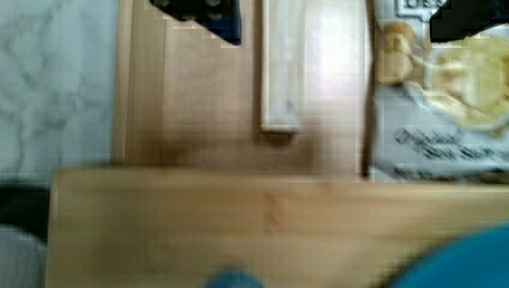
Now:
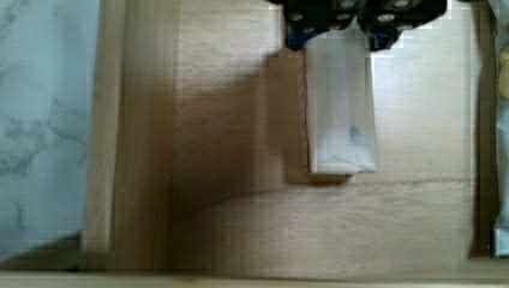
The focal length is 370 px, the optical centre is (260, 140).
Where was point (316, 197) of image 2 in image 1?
[258, 147]
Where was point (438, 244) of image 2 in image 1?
[337, 178]
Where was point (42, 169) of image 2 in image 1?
[74, 126]
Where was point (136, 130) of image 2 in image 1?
[138, 100]
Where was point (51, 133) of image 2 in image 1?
[80, 103]
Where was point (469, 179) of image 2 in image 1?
[361, 137]
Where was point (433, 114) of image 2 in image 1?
[339, 93]
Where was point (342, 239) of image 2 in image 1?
[274, 174]
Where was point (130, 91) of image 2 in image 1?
[135, 78]
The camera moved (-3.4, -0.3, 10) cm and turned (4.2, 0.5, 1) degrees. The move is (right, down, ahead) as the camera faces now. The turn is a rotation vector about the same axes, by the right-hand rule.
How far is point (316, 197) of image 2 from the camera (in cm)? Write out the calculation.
In image 1: (258, 147)
Lens distortion: small
Without the rotation = (258, 147) rotated by (-4.2, -0.5, -1) degrees = (255, 174)
Shift in x = 255 - 316 = -61 px
Pixels from centre = 255 - 260 = -5 px
Depth = (focal length × move right - pixels from centre × move ahead) / shift = (370 × (-3.4) - (-5) × 10) / (-61) = (-1258 - (-50)) / (-61) = -1208 / (-61) = 19.8 cm
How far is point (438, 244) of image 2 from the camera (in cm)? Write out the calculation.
In image 1: (337, 178)
Lens distortion: small
Without the rotation = (337, 178) rotated by (-4.2, -0.5, -1) degrees = (335, 204)
Shift in x = 335 - 438 = -103 px
Pixels from centre = 335 - 260 = 75 px
Depth = (focal length × move right - pixels from centre × move ahead) / shift = (370 × (-3.4) - 75 × 10) / (-103) = (-1258 - 750) / (-103) = -2008 / (-103) = 19.5 cm
